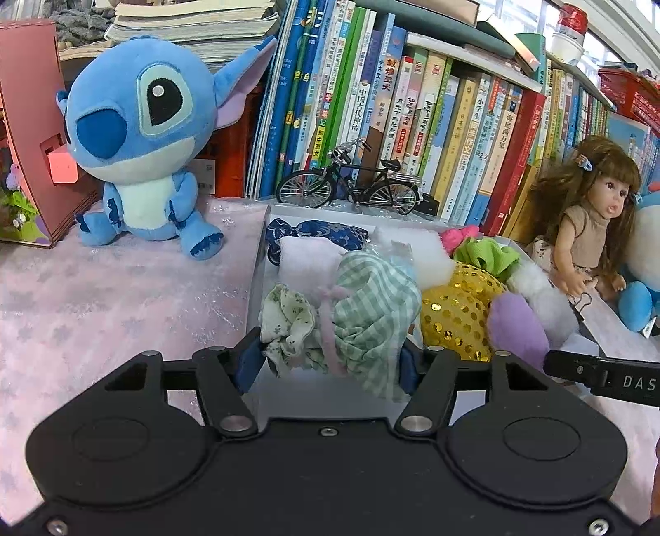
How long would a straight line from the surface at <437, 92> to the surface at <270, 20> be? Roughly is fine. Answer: 22cm
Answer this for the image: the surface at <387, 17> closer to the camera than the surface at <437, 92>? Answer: yes
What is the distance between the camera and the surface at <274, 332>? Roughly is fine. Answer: 12cm
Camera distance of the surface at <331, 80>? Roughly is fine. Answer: 31cm
